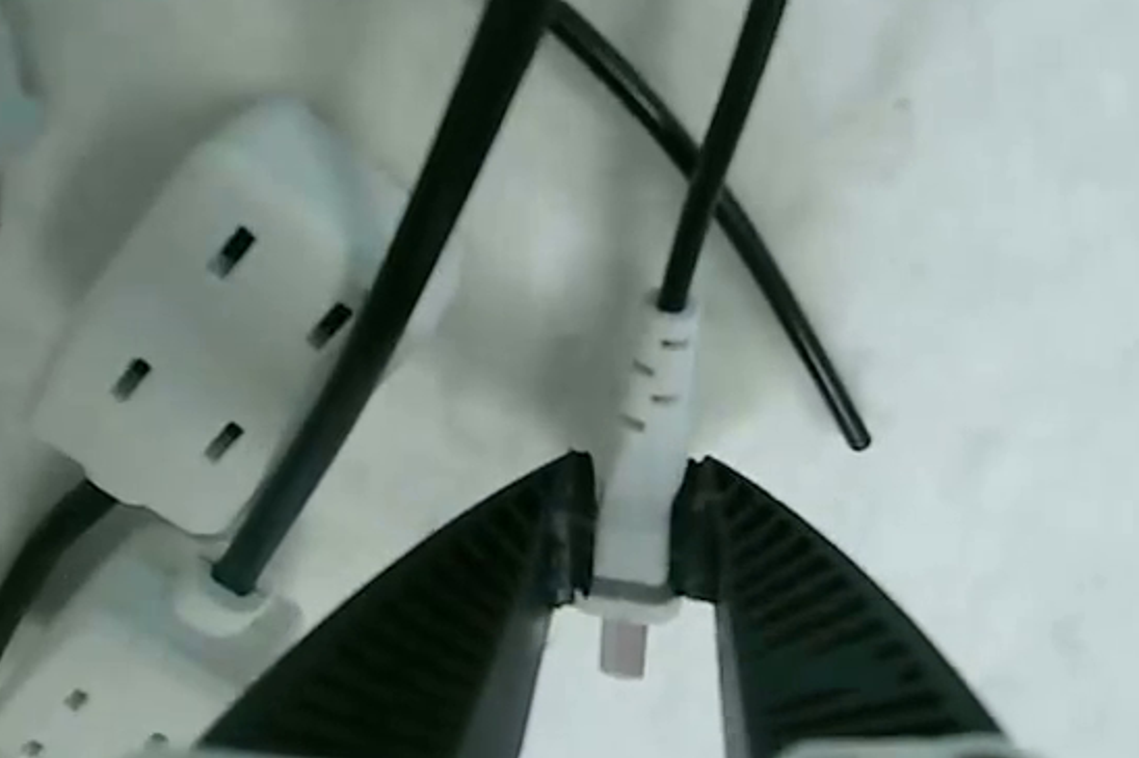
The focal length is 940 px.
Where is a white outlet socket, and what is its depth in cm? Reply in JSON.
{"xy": [210, 329], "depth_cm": 10.7}
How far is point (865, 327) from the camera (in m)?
0.120
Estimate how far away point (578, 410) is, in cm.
12.8
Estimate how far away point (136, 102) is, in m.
0.111
